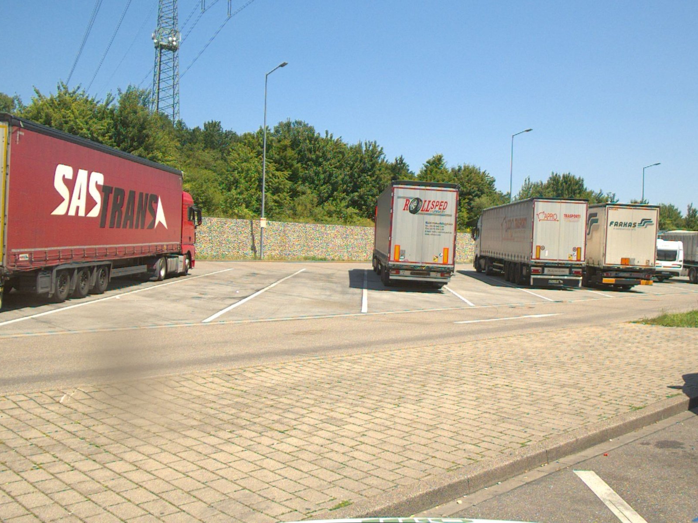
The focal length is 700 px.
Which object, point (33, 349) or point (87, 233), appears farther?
point (87, 233)

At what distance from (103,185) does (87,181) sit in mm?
1061

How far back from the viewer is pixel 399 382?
770 cm

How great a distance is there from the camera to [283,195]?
53277mm

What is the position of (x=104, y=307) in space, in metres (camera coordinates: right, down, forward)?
(-5.96, 1.07, 17.47)

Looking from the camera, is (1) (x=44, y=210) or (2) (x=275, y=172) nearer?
(1) (x=44, y=210)

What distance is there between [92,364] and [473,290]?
21.3 meters

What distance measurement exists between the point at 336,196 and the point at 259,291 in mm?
34453

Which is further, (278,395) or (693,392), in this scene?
(693,392)

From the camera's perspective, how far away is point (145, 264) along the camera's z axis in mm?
25669

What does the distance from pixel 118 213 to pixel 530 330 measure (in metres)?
13.1

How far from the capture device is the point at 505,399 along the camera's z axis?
22.9ft

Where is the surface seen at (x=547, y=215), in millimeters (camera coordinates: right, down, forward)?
(9029, -1994, 31687)

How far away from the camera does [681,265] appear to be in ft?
144

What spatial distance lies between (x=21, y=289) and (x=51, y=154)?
308cm

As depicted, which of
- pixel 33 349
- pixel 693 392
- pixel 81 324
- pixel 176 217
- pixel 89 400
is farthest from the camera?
pixel 176 217

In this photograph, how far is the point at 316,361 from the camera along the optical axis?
882cm

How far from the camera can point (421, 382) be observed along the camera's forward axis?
7857 mm

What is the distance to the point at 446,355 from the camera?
9.79 metres

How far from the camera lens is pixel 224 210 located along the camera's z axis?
50493 millimetres

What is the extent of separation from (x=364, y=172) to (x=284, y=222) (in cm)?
1405

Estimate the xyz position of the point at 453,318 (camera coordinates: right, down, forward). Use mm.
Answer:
(2592, 1336, 17301)

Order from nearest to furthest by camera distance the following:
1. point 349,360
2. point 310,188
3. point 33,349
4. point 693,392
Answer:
point 693,392 < point 349,360 < point 33,349 < point 310,188
